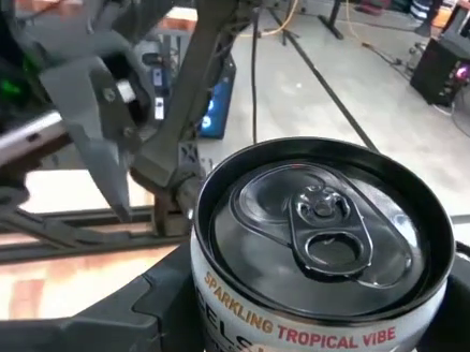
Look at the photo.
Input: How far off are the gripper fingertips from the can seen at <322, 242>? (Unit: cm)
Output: About 4.0 centimeters.
